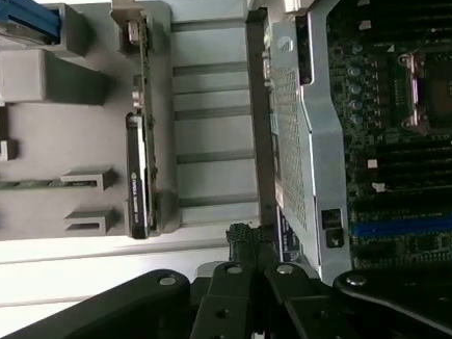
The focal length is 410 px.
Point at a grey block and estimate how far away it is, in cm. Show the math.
Position in the image: (32, 75)
Edge pixels: (52, 102), (53, 54)
Size in the image = sqrt((53 - 52)^2 + (102 - 54)^2) = 48 px
Physical size: about 2.8 cm
Distance from the camera = focal length * physical size / size in the image = 410 * 2.8 / 48 = 23.9 cm
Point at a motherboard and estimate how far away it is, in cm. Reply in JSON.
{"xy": [445, 70], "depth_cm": 35.2}
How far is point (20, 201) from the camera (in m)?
0.363
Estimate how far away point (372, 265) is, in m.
0.357
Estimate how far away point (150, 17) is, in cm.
32.5
